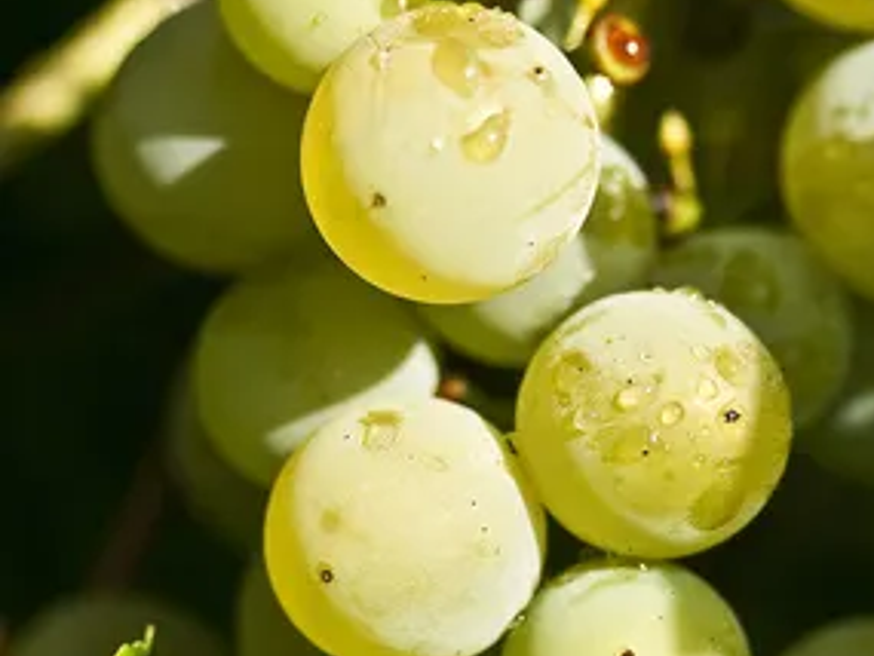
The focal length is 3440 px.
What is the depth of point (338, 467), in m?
0.166
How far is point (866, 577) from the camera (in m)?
0.226
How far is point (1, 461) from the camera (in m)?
0.227
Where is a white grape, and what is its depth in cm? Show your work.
Pixel: (449, 154)
Edge pixels: (345, 262), (553, 47)
Size in the image = √((553 − 345)² + (262 − 47)²) = 299 px
Physical size ≈ 1.4 cm
Distance from the camera = focal length × physical size ÷ size in the image = 3440 × 1.4 ÷ 299 = 16.1 cm
